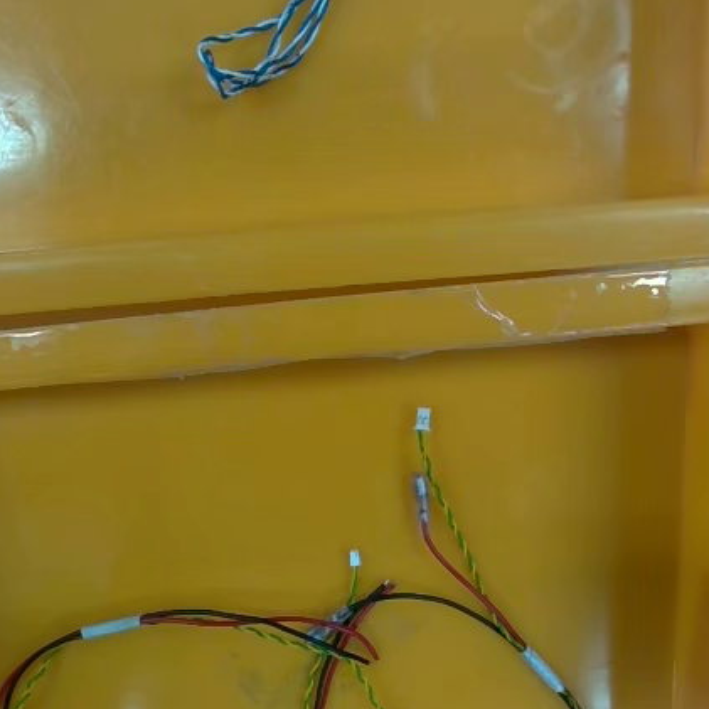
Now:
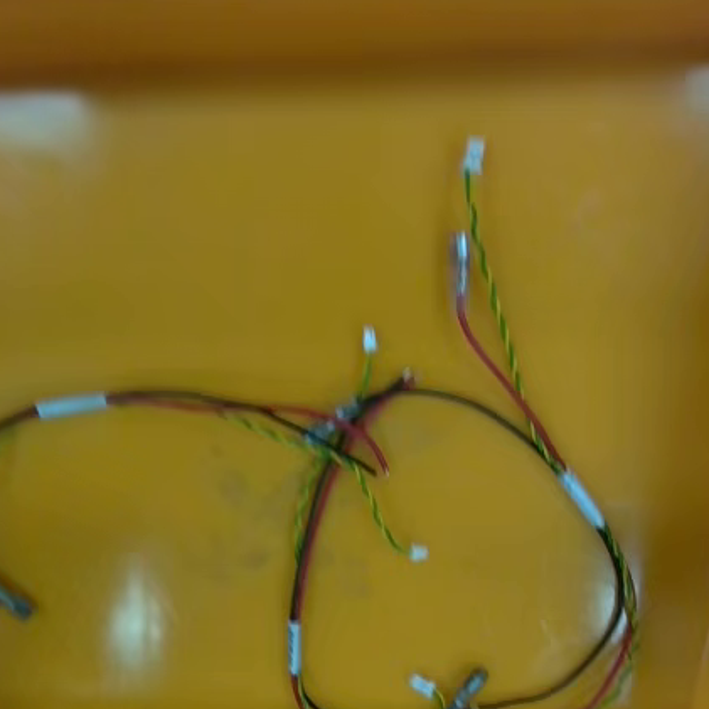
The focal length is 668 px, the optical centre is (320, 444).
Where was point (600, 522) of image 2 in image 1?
[561, 688]
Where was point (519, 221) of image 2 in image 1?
[463, 462]
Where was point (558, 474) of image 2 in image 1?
[520, 651]
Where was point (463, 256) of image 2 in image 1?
[423, 493]
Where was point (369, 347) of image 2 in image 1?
[354, 564]
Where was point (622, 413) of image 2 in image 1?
[565, 599]
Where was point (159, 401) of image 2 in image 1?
[183, 619]
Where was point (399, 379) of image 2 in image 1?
[381, 587]
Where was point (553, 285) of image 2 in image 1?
[496, 506]
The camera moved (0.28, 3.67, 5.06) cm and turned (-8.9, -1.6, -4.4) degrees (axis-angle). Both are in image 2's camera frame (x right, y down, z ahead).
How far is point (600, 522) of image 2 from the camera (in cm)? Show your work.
Match in image 1: (561, 688)
Lens distortion: small
Corrected for the turn = (561, 688) rotated by (8.9, 1.6, 4.4) degrees = (556, 595)
Shift in y = 595 - 522 = 73 px
Pixels from centre = 595 - 444 = 151 px
Depth = (focal length · move down - pixels from centre · move ahead) / shift = (668 · 3.67 - 151 · 5.06) / 73 = (2451.56 - 764.06) / 73 = 1687.5 / 73 = 23.1 cm
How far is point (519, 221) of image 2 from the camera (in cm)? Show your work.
Match in image 1: (463, 462)
Lens distortion: small
Corrected for the turn = (463, 462) rotated by (8.9, 1.6, 4.4) degrees = (486, 369)
Shift in y = 369 - 221 = 148 px
Pixels from centre = 369 - 444 = -75 px
Depth = (focal length · move down - pixels from centre · move ahead) / shift = (668 · 3.67 - (-75) · 5.06) / 148 = (2451.56 - (-379.5)) / 148 = 2831.06 / 148 = 19.1 cm
